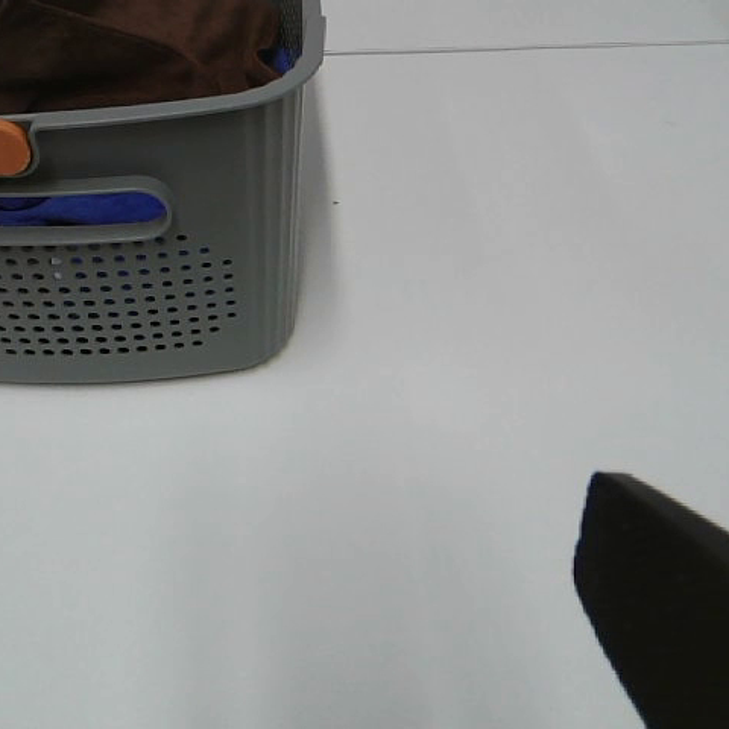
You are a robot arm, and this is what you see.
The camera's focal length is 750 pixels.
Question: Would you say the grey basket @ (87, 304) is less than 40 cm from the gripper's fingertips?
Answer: Yes

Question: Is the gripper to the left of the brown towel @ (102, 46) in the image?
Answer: No

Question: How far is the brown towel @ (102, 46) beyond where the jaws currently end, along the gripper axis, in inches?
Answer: About 15.3 in

